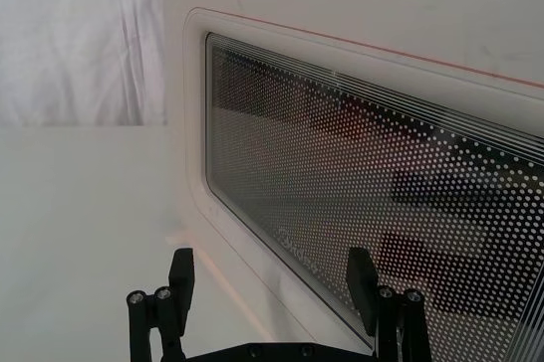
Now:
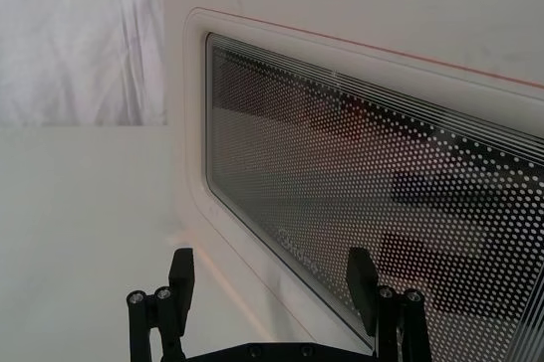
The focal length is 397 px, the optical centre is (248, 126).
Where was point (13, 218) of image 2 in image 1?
[13, 218]
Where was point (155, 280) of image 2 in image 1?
[155, 281]
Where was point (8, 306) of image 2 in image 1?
[8, 306]
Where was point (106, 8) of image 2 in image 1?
[106, 8]
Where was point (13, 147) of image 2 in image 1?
[13, 147]
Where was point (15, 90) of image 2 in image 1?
[15, 90]
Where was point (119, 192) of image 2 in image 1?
[119, 192]
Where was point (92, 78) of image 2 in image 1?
[92, 77]
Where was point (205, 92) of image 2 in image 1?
[205, 93]
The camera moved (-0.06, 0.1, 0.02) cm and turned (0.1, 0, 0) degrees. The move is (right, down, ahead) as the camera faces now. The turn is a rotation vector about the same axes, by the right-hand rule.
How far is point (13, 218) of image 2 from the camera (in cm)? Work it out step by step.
Match in image 1: (13, 218)
Lens distortion: small
Without the rotation = (13, 218) rotated by (-0.1, 0, 0) degrees = (13, 219)
Parallax in y = 219 - 218 = 1 px, too small to triangulate
Depth ≈ 40.1 cm
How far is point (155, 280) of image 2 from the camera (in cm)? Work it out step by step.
Match in image 1: (155, 281)
Lens distortion: small
Without the rotation = (155, 281) rotated by (-0.1, 0, 0) degrees = (155, 282)
Parallax in y = 282 - 280 = 2 px, too small to triangulate
Depth ≈ 32.9 cm
